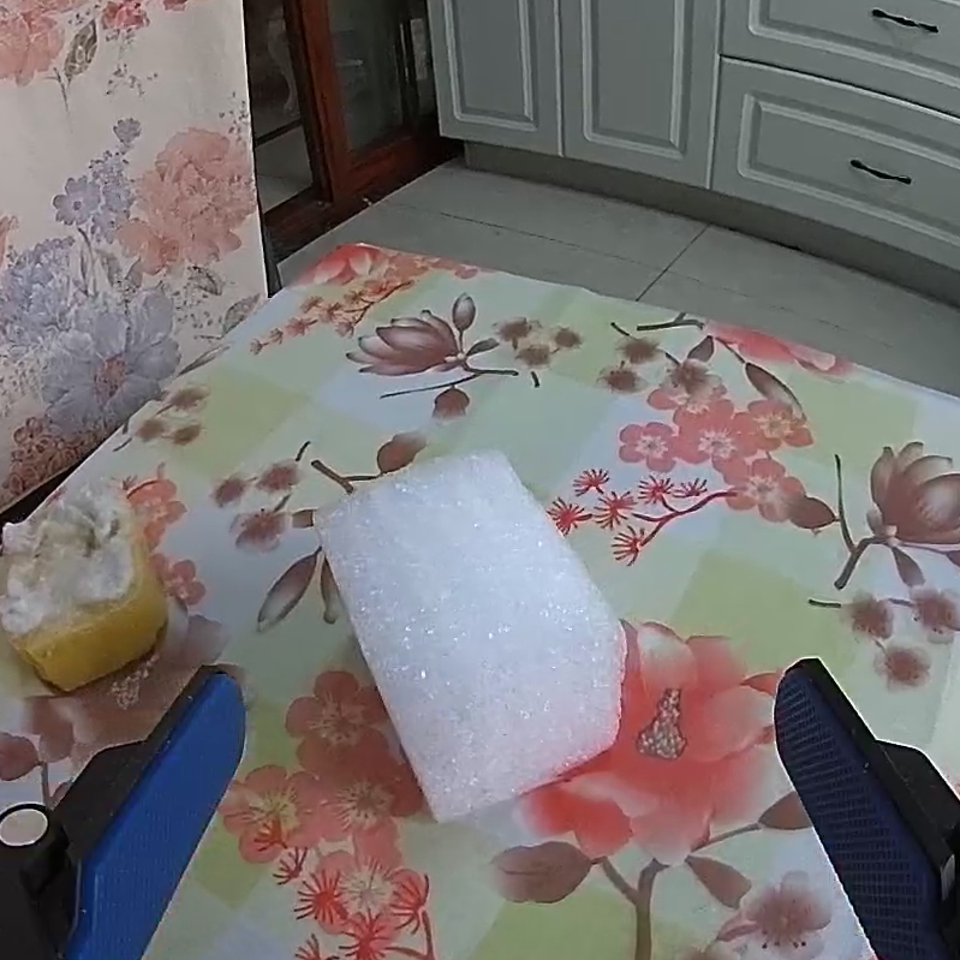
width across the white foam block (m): 0.050
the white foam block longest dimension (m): 0.086
